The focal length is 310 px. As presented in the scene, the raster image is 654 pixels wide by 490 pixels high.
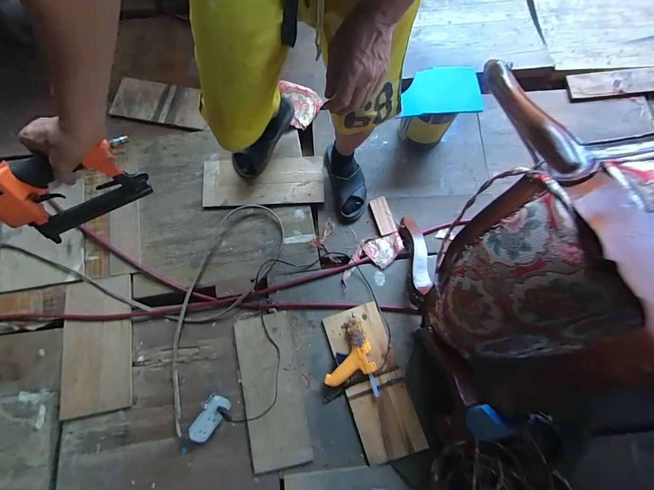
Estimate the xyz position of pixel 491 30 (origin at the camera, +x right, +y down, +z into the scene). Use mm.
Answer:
(648, -847, 1227)

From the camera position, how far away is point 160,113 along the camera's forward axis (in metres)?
1.156

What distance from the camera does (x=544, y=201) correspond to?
467mm

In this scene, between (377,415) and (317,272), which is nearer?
(377,415)

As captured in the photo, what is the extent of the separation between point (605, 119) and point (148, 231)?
1.708 m

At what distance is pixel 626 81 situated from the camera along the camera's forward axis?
1152mm

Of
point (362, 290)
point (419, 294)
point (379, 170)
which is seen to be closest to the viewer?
point (419, 294)

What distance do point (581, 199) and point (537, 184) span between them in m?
0.063

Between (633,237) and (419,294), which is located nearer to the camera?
(633,237)

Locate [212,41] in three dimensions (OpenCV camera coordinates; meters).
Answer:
(-0.164, -0.292, 0.447)

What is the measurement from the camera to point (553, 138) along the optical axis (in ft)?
1.643

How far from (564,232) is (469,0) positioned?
4.442ft

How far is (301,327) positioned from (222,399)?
30.2 cm

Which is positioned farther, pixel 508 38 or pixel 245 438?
pixel 508 38

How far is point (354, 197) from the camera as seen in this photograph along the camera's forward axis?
103.6 cm

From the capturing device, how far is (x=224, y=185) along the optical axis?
105.9 centimetres

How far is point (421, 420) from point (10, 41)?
194.9 centimetres

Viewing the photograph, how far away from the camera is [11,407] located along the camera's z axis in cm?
92.4

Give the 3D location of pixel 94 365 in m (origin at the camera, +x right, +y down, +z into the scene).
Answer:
(-0.714, 0.370, 0.955)

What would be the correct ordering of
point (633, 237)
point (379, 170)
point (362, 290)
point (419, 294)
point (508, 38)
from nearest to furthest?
point (633, 237)
point (419, 294)
point (362, 290)
point (379, 170)
point (508, 38)

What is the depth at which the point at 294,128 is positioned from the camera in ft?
3.623

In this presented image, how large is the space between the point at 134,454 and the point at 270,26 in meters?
1.118

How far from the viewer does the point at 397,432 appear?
2.799 ft
